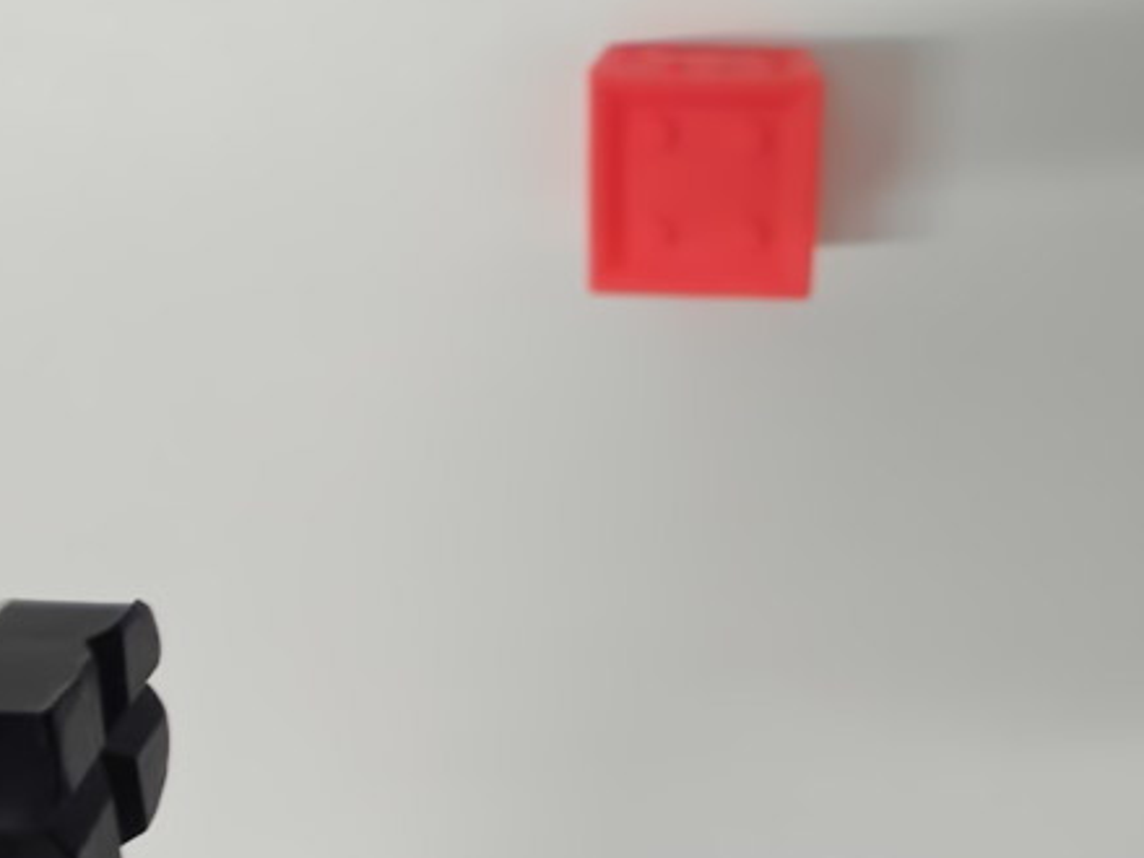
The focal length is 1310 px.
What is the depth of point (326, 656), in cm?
40.0
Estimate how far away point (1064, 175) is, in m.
0.355
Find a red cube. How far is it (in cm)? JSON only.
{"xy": [703, 131], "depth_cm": 30.3}
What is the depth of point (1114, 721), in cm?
40.3
